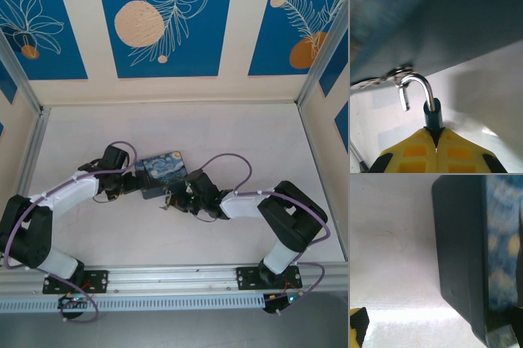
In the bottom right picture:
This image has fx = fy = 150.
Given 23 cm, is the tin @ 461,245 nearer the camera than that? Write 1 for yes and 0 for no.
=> 1
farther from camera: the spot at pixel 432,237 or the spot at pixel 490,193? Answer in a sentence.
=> Depth comparison of the spot at pixel 432,237 and the spot at pixel 490,193: the farther is the spot at pixel 432,237.
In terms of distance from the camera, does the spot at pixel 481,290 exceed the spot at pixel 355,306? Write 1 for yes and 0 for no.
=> 0
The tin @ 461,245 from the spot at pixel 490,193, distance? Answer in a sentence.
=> The tin @ 461,245 and the spot at pixel 490,193 are 3.6 cm apart.
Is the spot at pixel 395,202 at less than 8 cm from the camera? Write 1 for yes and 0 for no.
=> 0
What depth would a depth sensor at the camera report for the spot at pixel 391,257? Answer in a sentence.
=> The spot at pixel 391,257 appears at a camera distance of 13.2 cm.
